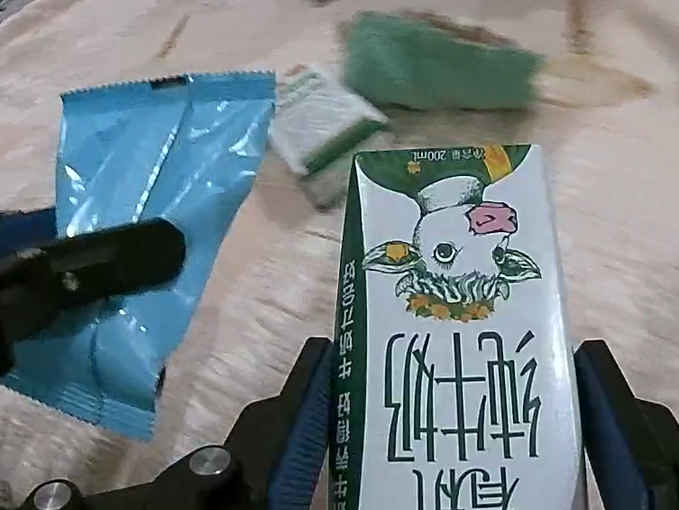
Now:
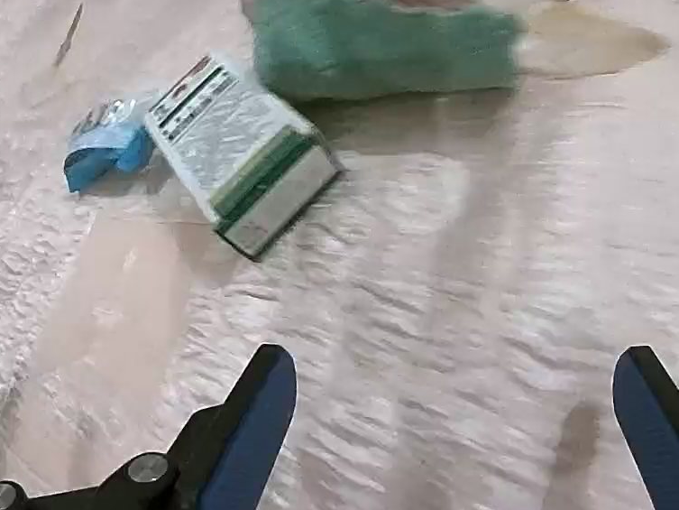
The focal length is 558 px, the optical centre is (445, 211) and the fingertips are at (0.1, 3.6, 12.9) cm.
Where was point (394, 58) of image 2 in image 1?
[450, 78]
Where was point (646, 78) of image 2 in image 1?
[634, 112]
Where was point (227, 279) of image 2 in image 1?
[300, 222]
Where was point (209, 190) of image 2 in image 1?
[299, 152]
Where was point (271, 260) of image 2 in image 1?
[338, 210]
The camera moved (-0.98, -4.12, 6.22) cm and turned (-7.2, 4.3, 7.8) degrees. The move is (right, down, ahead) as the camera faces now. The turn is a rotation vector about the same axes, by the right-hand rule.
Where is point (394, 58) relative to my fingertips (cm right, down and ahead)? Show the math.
Match in image 1: (450, 78)
Lens distortion: small
With the camera's turn undone = (450, 78) rotated by (7.2, -4.3, -7.8) degrees = (384, 4)
Parallax in y = 4 - 58 = -54 px
Pixels from centre = 4 - 211 = -207 px
Depth = (focal length · move down - pixels from centre · move ahead) / parallax = (558 · (-4.12) - (-207) · 6.22) / (-54) = (-2298.96 - (-1287.54)) / (-54) = -1011.42 / (-54) = 18.7 cm
Right of the camera ≈ -1.8 cm
Down from the camera ≈ -5.3 cm
From the fingertips = (right, down, depth) - fingertips = (-1.8, -5.3, 18.7) - (0.1, 3.6, 12.9) = (-1.9, -8.9, 5.8) cm
Between the fingers? no
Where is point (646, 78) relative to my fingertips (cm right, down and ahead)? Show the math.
Match in image 1: (634, 112)
Lens distortion: noticeable, but triangulation still works here
With the camera's turn undone = (634, 112) rotated by (7.2, -4.3, -7.8) degrees = (574, 18)
Parallax in x = 574 - 646 = -72 px
Pixels from centre = 574 - 445 = 129 px
Depth = (focal length · move right - pixels from centre · move ahead) / parallax = (558 · (-0.98) - 129 · 6.22) / (-72) = (-546.84 - 802.38) / (-72) = -1349.22 / (-72) = 18.7 cm
Right of the camera ≈ 7.3 cm
Down from the camera ≈ -4.8 cm
From the fingertips = (right, down, depth) - fingertips = (7.3, -4.8, 18.7) - (0.1, 3.6, 12.9) = (7.2, -8.4, 5.8) cm
Between the fingers? no
